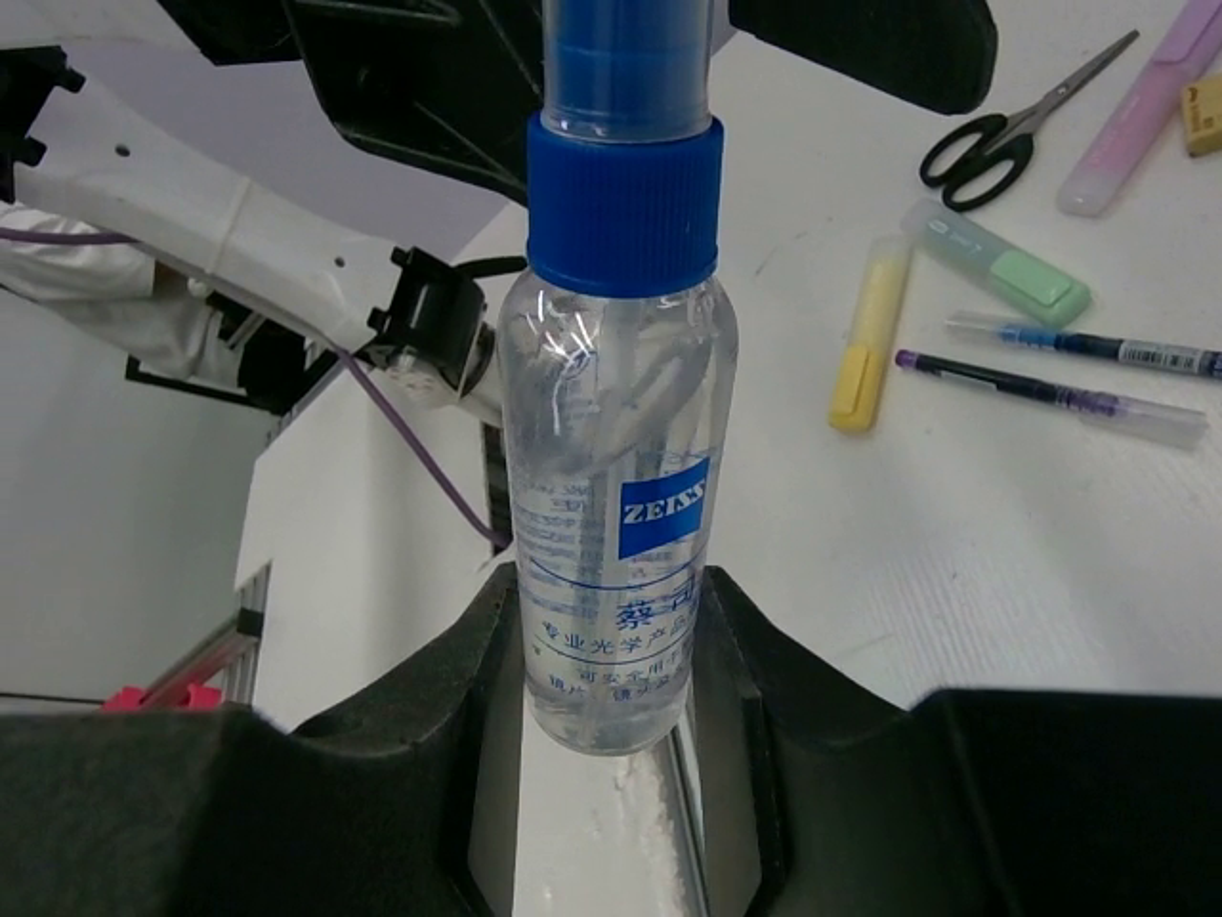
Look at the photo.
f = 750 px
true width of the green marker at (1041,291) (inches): 0.9
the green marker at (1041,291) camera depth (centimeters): 34.7
